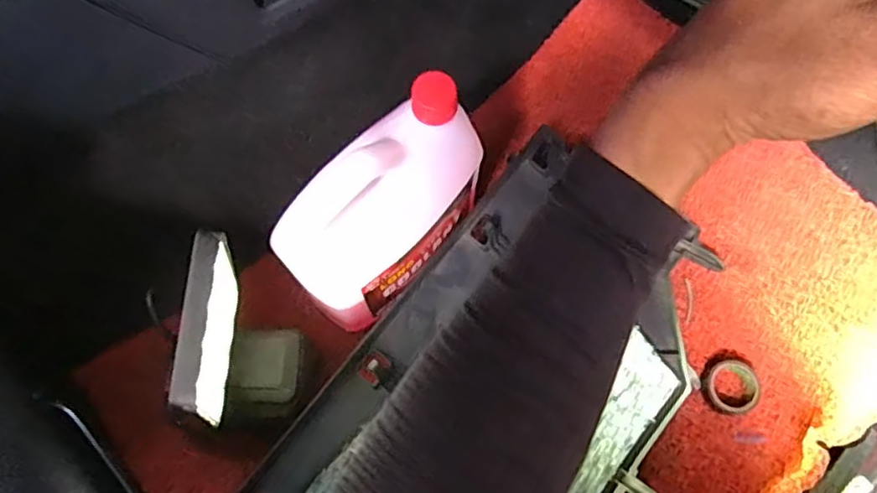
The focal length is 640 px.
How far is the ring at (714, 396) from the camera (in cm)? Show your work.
Endpoints: (702, 386), (760, 386)
True span ≈ 4.9 cm
Apparent span = 760 − 702 = 58 px
Depth = focal length × true span ÷ apparent span = 640 × 4.9 ÷ 58 = 54.1 cm
